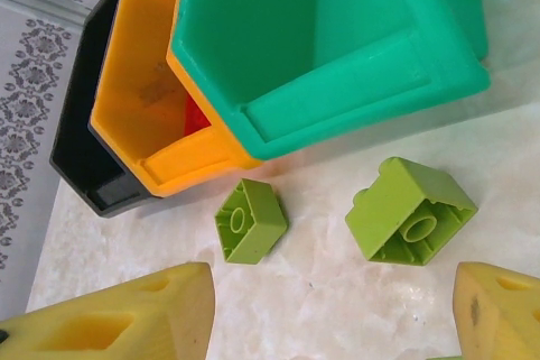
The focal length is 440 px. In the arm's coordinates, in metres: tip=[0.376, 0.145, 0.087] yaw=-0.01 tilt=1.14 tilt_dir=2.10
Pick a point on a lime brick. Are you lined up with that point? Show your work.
Lime brick: pixel (410, 211)
Spot straight below the gripper: (512, 297)
Gap right in the image ≈ -0.013 m
Gap up in the image ≈ 0.025 m
Image right, in the arm's axes = (cos(yaw), sin(yaw)) = (cos(-0.01), sin(-0.01)) = (1.000, -0.010)
Image up, in the arm's axes = (-sin(yaw), cos(yaw)) = (0.010, 1.000)
Move = gap right × image right + gap up × image up = -0.013 × (1.000, -0.010) + 0.025 × (0.010, 1.000) = (-0.013, 0.025) m
Target = tip + move = (0.376, 0.145) + (-0.013, 0.025) = (0.363, 0.170) m
Length of the move = √((-0.013)² + 0.025²) = 0.028 m
Lined up (within 0.02 m)? 0.028 ≥ 0.02, so no
